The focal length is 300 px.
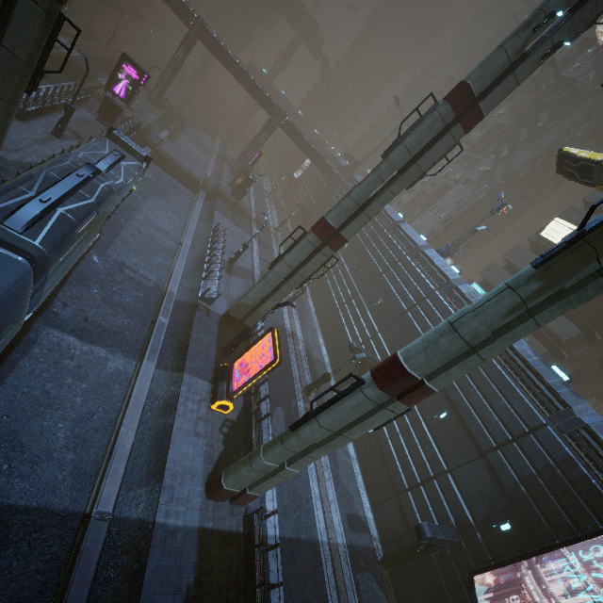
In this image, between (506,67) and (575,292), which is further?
(506,67)

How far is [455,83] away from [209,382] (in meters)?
86.8

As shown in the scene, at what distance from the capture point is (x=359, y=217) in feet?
57.3

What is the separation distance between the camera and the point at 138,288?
1906cm

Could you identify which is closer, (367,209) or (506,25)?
(367,209)

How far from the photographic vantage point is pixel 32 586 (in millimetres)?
8680

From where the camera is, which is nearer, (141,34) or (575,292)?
(575,292)

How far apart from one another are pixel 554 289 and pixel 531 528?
44.7 ft

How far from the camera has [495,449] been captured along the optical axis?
1727 cm

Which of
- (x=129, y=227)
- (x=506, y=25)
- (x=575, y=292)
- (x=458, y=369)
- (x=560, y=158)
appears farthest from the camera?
(x=506, y=25)

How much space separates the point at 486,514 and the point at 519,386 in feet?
23.8

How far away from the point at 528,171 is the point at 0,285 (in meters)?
61.9

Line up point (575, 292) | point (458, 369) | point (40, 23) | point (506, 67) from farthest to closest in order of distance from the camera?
point (506, 67), point (40, 23), point (458, 369), point (575, 292)

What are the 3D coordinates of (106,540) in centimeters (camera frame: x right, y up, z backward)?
(-672, -824, -1041)

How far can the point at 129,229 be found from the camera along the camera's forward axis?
2222cm

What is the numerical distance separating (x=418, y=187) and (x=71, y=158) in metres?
56.7

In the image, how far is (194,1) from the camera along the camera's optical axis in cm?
7850

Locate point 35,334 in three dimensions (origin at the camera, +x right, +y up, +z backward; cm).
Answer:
(-1149, -140, -1302)

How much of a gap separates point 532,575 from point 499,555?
4.39 ft

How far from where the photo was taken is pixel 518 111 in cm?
4850

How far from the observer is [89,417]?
12469 millimetres

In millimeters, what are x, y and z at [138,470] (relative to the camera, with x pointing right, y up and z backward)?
(-6641, -6911, -12320)

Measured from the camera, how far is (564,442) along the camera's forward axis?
15383mm
